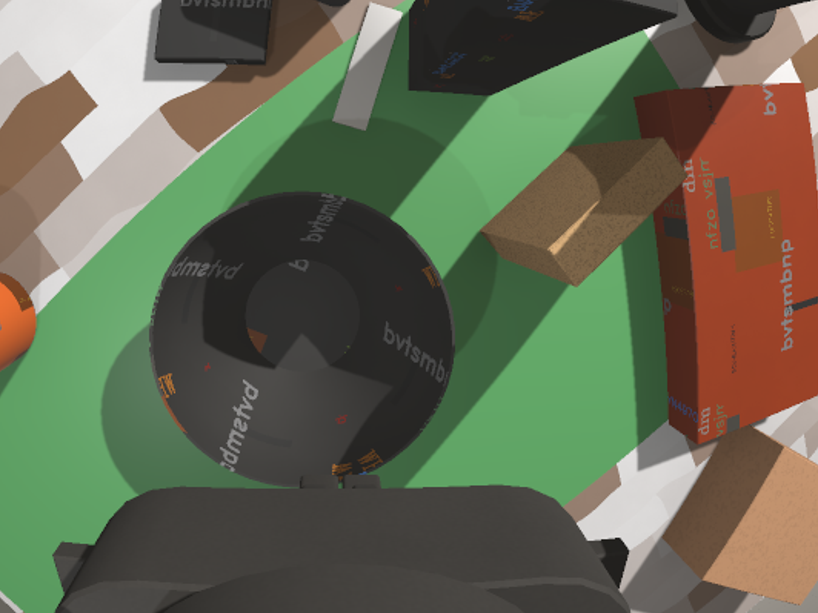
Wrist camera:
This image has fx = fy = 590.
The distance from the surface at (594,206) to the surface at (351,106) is 6.6in.
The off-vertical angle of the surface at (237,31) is 90 deg.
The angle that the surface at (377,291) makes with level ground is 56 deg.
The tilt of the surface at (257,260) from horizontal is 56 deg.
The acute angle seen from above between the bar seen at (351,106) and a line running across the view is 72 deg.
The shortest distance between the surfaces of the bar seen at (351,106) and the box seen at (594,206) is 3.9in.
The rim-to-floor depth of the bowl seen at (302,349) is 3.1in.
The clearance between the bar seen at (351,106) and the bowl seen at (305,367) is 2.9in.
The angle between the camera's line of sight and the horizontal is 75 deg.
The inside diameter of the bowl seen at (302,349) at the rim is 6.2in.
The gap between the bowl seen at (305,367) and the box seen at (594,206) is 1.9in.
